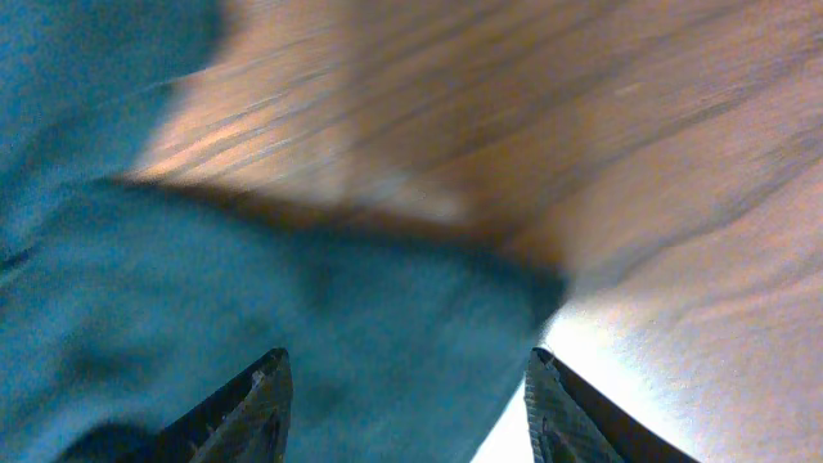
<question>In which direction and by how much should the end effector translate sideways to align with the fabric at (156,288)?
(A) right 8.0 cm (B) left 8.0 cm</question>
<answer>B</answer>
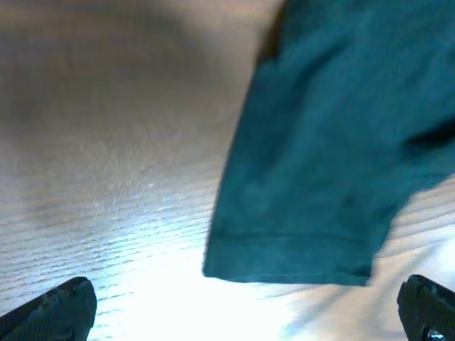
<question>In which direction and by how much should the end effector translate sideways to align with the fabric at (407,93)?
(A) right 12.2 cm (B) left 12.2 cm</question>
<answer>A</answer>
